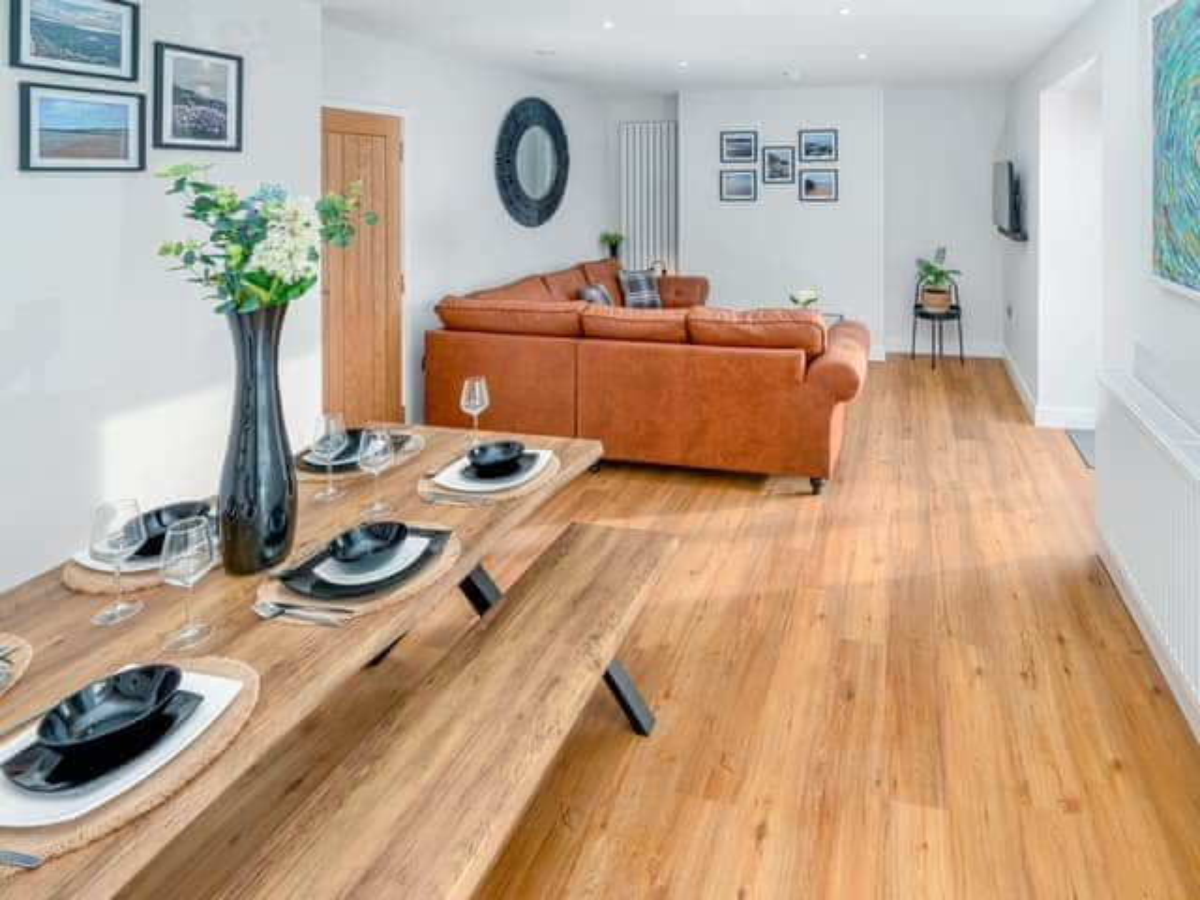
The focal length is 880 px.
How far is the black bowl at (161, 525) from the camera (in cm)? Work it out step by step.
Edges: (134, 556), (207, 500)
Physical size ~ 20.0 cm
Apparent size = sqrt((207 - 134)**2 + (556 - 500)**2) = 92 px
Depth = focal length * physical size / apparent size = 880 * 20.0 / 92 = 191.3 cm
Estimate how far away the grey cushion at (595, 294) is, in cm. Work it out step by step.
Edges: (576, 293), (612, 299)
Physical size ~ 28.9 cm
Apparent size = sqrt((612 - 576)**2 + (299 - 293)**2) = 36 px
Depth = focal length * physical size / apparent size = 880 * 28.9 / 36 = 706.4 cm
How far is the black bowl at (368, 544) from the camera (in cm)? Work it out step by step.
Edges: (327, 553), (407, 525)
Physical size ~ 17.4 cm
Apparent size = sqrt((407 - 327)**2 + (553 - 525)**2) = 85 px
Depth = focal length * physical size / apparent size = 880 * 17.4 / 85 = 180.1 cm
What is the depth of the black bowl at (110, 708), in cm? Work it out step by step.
Edges: (37, 739), (181, 679)
Physical size ~ 21.6 cm
Apparent size = sqrt((181 - 37)**2 + (739 - 679)**2) = 156 px
Depth = focal length * physical size / apparent size = 880 * 21.6 / 156 = 121.8 cm
